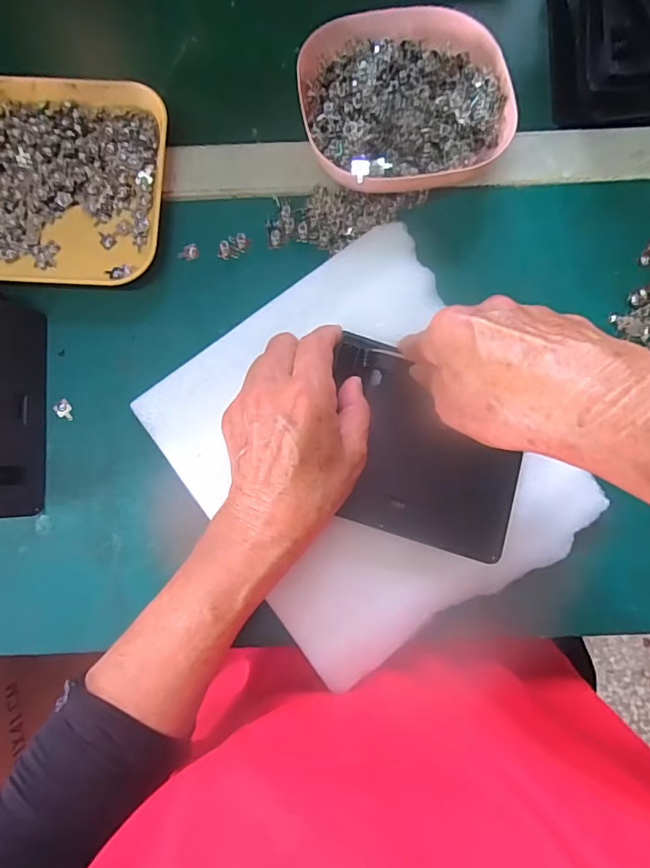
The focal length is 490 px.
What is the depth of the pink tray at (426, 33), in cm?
33.1
